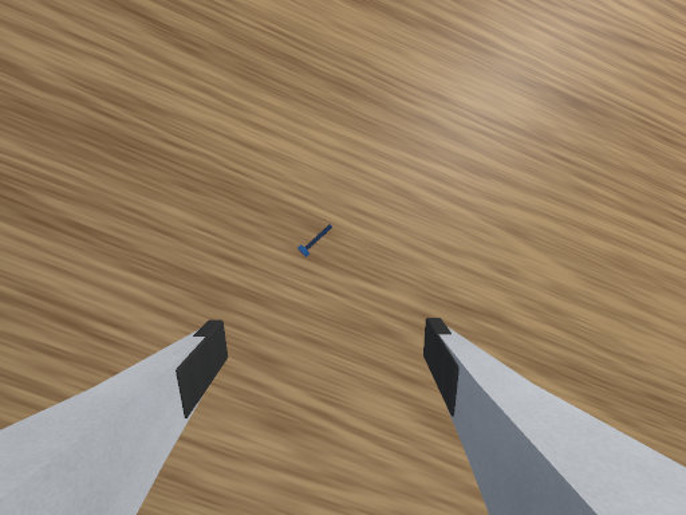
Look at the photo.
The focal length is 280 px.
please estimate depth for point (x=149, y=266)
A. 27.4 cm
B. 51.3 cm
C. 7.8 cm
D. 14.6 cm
D
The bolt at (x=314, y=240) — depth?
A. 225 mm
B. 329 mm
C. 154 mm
C
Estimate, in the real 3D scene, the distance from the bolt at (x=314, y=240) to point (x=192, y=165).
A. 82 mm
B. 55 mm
A
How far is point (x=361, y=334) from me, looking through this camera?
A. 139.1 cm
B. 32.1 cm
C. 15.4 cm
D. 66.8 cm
C
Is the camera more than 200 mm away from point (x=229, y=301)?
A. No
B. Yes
A
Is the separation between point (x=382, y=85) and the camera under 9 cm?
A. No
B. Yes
A
